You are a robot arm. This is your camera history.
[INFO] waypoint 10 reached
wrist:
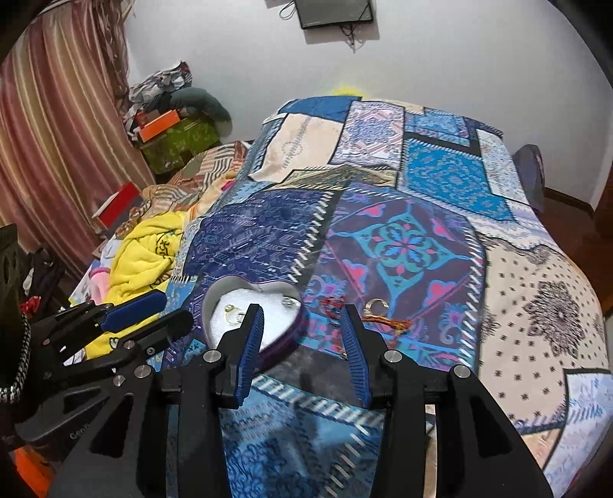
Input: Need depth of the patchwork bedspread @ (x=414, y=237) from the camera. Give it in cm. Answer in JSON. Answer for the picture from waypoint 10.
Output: {"answer_cm": 25.0}
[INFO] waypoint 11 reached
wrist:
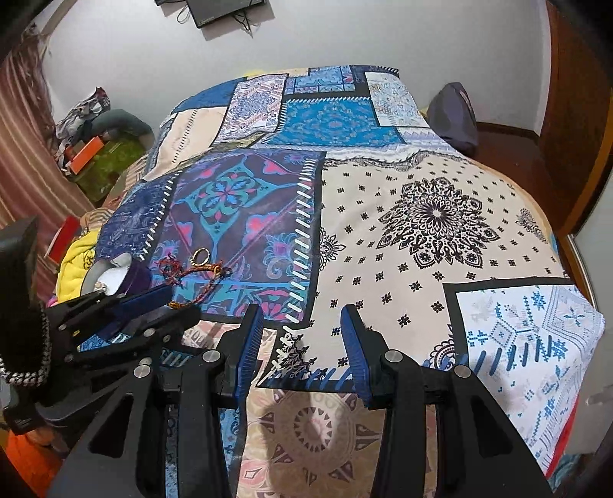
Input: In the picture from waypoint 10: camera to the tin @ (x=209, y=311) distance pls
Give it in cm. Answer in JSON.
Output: {"answer_cm": 21.8}
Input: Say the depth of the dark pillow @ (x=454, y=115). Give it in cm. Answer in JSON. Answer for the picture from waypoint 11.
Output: {"answer_cm": 92.0}
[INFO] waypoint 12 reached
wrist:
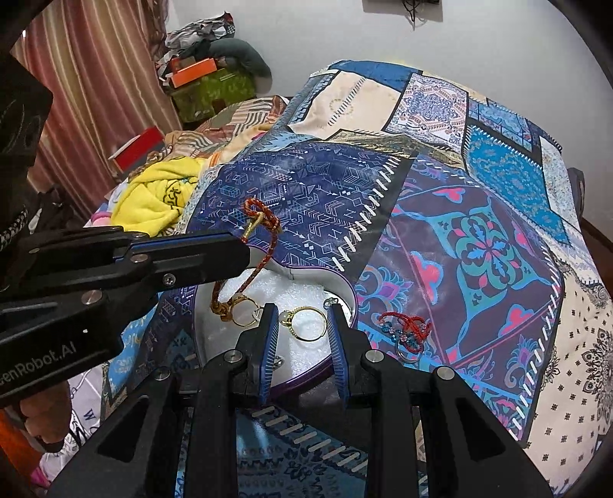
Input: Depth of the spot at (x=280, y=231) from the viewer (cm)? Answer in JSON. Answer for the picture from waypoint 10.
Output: {"answer_cm": 30.5}
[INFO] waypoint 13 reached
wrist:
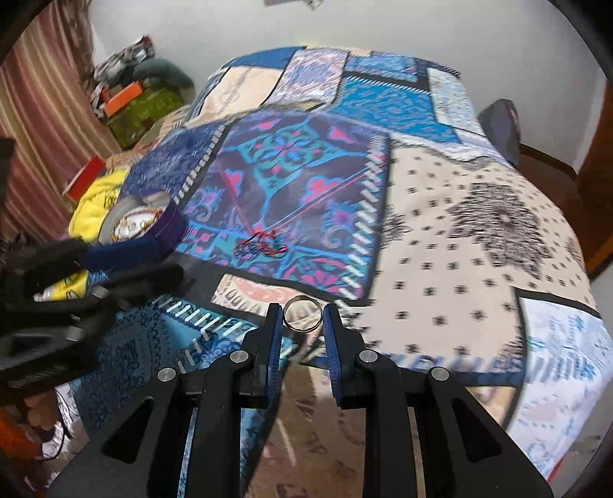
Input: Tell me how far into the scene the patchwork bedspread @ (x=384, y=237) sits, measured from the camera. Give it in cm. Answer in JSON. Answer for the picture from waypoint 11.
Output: {"answer_cm": 16.9}
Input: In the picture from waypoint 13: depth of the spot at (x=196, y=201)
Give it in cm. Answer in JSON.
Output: {"answer_cm": 23.3}
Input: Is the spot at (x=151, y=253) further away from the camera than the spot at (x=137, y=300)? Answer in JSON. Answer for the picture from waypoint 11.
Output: {"answer": true}
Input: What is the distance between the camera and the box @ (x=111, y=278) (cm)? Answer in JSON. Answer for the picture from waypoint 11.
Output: {"answer_cm": 21.4}
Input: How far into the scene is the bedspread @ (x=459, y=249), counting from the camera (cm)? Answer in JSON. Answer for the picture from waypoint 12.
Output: {"answer_cm": 15.4}
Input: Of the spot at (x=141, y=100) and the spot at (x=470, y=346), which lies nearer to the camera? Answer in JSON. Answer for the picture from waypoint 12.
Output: {"answer": "spot at (x=470, y=346)"}
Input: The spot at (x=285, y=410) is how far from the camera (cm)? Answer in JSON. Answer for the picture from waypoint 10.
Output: {"answer_cm": 16.8}
